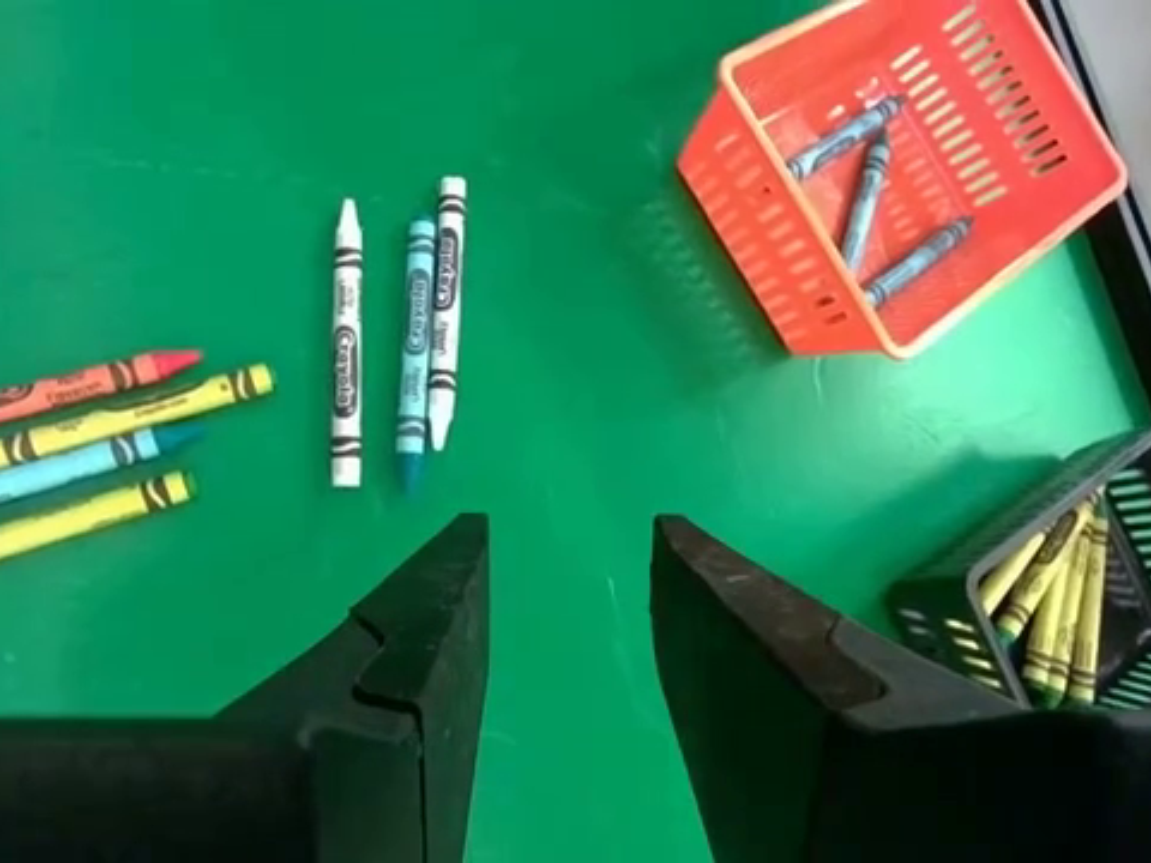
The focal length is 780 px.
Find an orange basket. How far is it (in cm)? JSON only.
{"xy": [910, 166], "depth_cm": 33.8}
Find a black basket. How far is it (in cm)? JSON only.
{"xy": [1092, 576], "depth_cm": 32.2}
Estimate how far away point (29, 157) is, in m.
0.23
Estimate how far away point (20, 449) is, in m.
0.21
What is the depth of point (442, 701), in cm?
6.5
